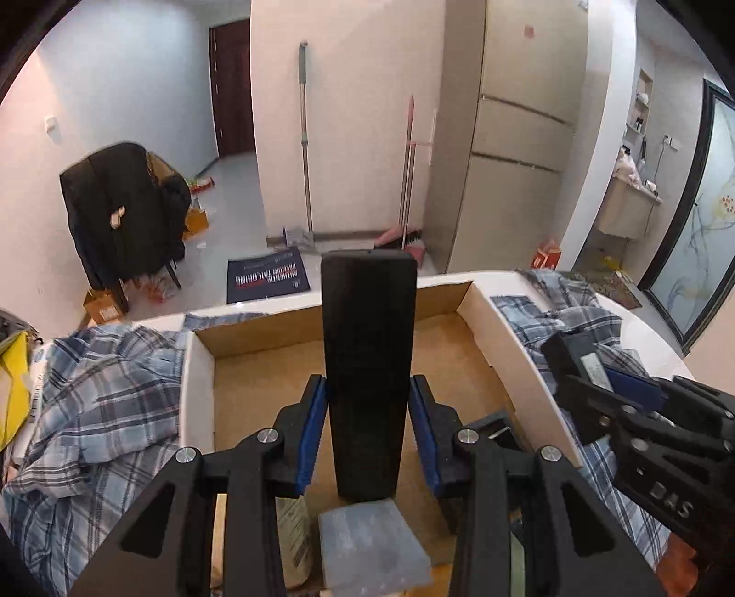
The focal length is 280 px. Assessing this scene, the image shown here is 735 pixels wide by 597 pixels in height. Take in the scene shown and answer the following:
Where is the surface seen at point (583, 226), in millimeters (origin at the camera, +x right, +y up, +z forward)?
(1309, 509, 1288)

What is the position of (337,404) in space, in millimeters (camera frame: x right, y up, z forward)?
(-13, -41, 117)

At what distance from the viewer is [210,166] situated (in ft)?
10.041

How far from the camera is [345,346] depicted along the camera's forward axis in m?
0.109

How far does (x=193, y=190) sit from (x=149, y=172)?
5.978ft

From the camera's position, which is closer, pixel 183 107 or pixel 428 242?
pixel 428 242

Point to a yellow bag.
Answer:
(11, 381)

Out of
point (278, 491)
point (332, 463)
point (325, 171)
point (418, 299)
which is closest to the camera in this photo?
point (278, 491)

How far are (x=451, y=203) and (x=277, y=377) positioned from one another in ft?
4.090

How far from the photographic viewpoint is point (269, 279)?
1.415 metres

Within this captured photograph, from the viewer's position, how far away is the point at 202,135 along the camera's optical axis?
2.661 meters

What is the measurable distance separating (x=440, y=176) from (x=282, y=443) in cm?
146.2

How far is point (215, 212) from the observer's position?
2.026 metres

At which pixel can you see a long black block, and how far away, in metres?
(368, 349), 0.109 metres

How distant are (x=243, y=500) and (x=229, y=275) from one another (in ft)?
5.169

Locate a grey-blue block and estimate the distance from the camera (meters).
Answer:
(372, 547), 0.100 meters

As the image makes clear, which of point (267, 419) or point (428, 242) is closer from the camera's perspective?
point (267, 419)

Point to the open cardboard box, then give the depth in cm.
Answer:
[196, 367], 17.7 cm

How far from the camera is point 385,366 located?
0.111 m

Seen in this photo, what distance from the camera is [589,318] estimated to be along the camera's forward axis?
0.244 meters

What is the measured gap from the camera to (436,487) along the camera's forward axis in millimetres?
65
